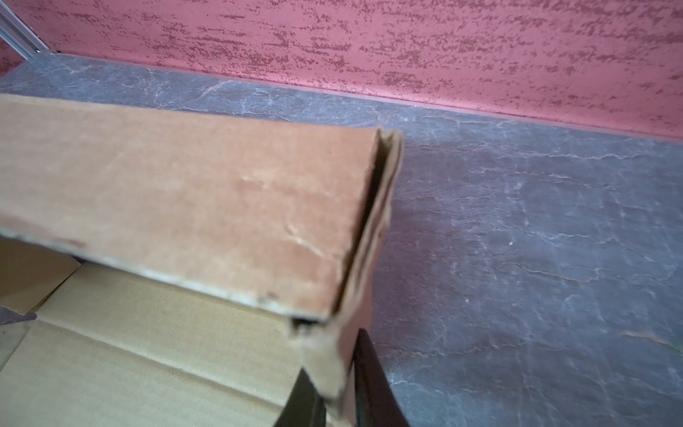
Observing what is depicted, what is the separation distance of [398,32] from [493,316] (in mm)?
270

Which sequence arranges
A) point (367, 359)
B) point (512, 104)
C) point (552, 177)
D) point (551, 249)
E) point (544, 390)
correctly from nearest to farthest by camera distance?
point (367, 359) < point (544, 390) < point (551, 249) < point (552, 177) < point (512, 104)

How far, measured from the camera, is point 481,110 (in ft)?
0.91

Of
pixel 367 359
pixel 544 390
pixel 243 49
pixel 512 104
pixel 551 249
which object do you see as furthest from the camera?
pixel 243 49

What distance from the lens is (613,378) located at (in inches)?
6.07

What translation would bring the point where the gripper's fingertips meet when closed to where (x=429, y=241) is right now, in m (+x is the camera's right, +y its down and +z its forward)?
(0.082, -0.023, 0.115)

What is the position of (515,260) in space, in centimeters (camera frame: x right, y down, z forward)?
(14.5, 4.0, 19.5)

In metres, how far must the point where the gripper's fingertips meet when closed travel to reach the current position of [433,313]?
0.12

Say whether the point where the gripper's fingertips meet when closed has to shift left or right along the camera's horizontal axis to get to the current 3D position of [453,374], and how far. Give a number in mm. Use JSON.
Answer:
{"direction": "right", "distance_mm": 80}

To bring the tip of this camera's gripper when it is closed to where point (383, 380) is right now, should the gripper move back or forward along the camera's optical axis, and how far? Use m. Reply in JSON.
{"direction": "back", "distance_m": 0.026}

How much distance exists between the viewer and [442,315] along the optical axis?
181 mm

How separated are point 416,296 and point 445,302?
22mm

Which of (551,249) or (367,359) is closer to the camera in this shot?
(367,359)

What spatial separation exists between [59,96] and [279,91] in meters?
0.36

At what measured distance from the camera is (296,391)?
6.4cm

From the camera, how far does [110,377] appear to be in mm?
162

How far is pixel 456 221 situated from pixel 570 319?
3.84 inches

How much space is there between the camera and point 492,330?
0.567 feet

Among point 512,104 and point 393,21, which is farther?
point 512,104

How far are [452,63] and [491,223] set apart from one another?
17.2cm

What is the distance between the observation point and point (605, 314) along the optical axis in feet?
0.56

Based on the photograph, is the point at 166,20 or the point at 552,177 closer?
the point at 552,177

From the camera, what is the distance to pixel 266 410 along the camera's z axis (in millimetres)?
151

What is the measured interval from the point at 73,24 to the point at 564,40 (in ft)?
2.33

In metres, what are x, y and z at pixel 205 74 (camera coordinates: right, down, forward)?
(-0.201, -0.190, 0.366)

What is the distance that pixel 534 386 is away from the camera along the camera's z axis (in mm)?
156

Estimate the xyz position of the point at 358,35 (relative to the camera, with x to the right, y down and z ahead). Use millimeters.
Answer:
(24, -184, 275)
